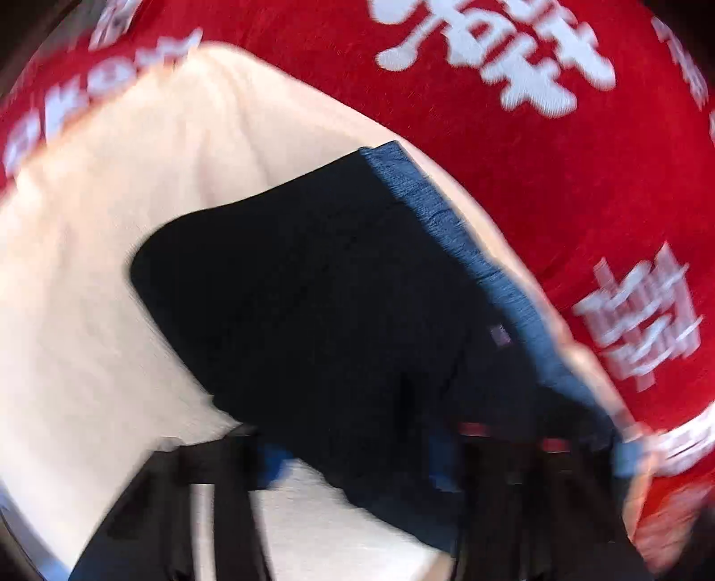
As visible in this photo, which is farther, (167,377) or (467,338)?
(467,338)

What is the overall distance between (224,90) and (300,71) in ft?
0.271

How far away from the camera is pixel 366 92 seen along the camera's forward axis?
19.8cm

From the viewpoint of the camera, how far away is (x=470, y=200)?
225 mm

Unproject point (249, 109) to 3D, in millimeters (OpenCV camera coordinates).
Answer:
(-89, -158, 170)

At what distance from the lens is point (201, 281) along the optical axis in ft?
0.394

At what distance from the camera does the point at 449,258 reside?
0.182 metres

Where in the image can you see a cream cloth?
[90, 268]

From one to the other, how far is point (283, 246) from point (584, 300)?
308mm

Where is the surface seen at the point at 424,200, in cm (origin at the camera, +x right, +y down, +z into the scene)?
(4.7, -7.5, 18.5)

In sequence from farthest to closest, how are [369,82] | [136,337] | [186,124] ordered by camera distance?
[369,82], [186,124], [136,337]

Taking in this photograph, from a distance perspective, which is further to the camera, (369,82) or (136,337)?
(369,82)

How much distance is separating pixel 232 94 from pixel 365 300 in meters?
0.215

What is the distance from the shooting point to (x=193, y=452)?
6.4 centimetres

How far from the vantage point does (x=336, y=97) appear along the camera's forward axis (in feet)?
0.690

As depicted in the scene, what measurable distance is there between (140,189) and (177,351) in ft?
0.347

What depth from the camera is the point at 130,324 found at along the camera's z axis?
99 millimetres

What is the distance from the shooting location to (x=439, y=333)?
0.159m
